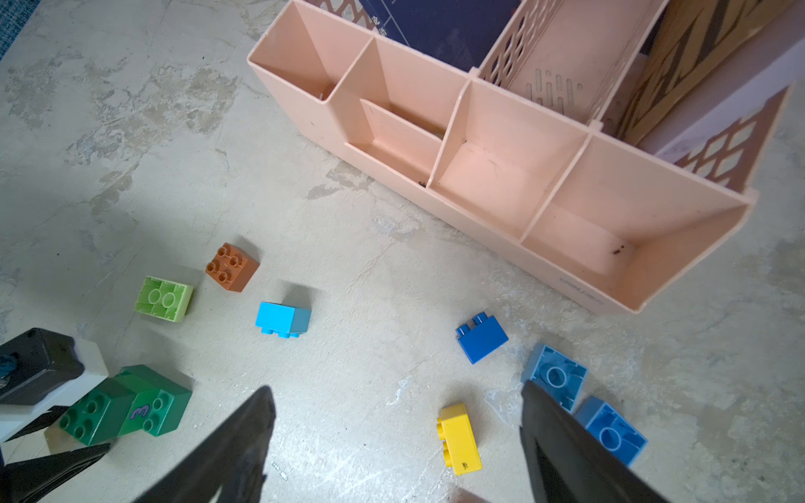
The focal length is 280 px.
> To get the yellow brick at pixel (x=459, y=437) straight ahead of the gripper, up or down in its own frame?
To aim directly at the yellow brick at pixel (x=459, y=437), the end effector must shift, in its own frame, down.
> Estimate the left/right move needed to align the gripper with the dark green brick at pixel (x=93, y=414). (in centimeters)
22.4 cm left, approximately.
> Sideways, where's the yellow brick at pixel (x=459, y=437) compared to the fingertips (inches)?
Something like 1.6 in right.
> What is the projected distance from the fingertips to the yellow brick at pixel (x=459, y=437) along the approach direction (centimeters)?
That'd be 5.7 cm.
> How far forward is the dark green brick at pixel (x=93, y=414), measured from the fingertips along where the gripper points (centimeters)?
The dark green brick at pixel (x=93, y=414) is 7.0 cm ahead.
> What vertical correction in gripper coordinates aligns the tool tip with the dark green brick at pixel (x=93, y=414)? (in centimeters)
In the end effector's frame, the vertical correction needed to align with the dark green brick at pixel (x=93, y=414) is 10.5 cm down.
